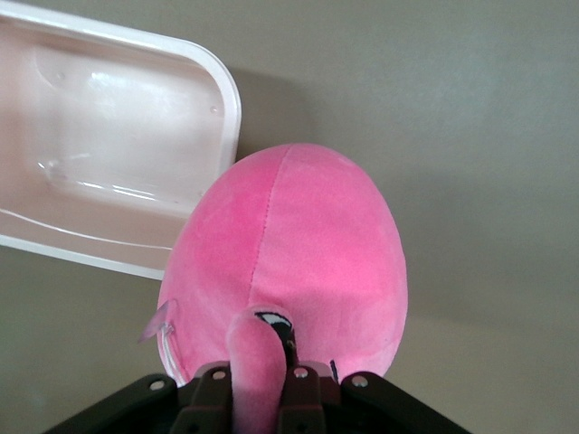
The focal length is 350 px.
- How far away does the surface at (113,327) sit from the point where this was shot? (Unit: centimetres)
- 56.8 centimetres
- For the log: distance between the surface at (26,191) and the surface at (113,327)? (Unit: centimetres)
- 24.8 centimetres
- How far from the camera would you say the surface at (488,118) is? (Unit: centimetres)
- 43.4 centimetres
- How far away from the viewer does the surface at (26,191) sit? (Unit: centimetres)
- 45.8 centimetres
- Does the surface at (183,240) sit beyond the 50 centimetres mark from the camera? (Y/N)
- N
